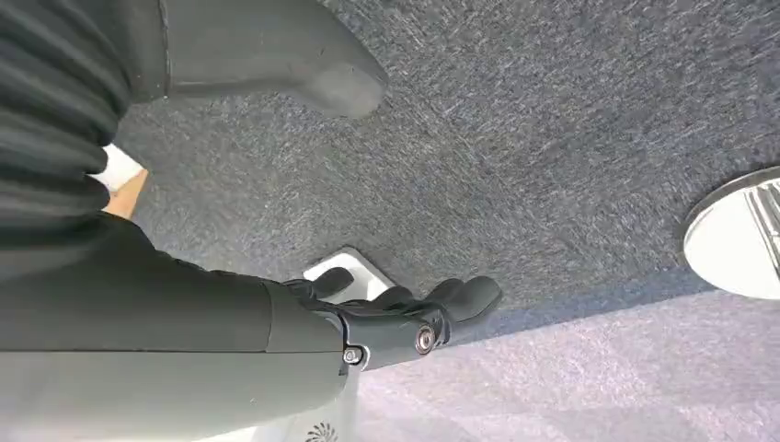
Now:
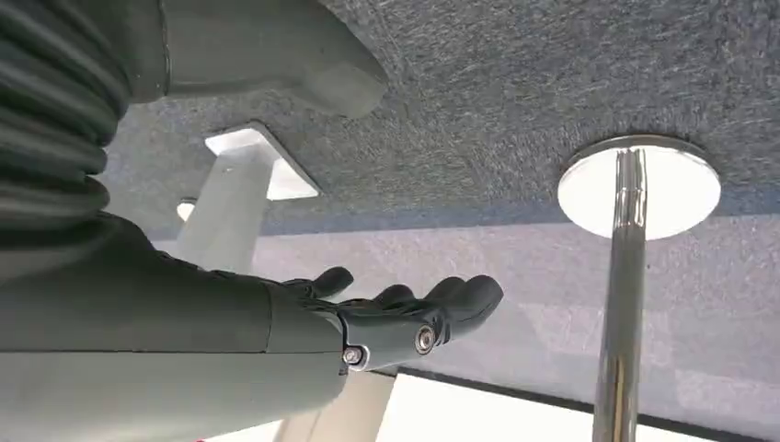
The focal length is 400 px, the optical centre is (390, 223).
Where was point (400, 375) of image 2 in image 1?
out of view
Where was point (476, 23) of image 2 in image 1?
[541, 103]
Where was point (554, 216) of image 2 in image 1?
[689, 286]
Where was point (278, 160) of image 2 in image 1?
[372, 280]
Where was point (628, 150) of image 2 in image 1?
[759, 188]
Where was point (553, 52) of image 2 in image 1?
[631, 108]
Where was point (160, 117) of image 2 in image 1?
[264, 260]
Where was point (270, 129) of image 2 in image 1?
[361, 251]
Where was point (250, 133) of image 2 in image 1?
[343, 258]
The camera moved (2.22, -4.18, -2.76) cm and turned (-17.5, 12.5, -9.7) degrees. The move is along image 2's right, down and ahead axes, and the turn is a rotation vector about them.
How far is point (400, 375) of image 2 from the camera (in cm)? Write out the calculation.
Same point in image 1: out of view, so can't triangulate
Estimated depth: about 297.9 cm
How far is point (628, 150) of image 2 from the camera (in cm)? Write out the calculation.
Same point in image 1: (759, 188)
Lens distortion: small
With the camera's turn undone = (759, 188) rotated by (17.5, -12.5, 9.7) degrees = (645, 125)
Disparity in y = 125 - 150 = -25 px
Pixels from centre = 125 - 223 = -98 px
Depth = (focal length * move down - pixels from centre * move ahead) / disparity = (400 * (-4.18) - (-98) * (-2.76)) / (-25) = (-1672 - 270.48) / (-25) = -1942.48 / (-25) = 77.7 cm
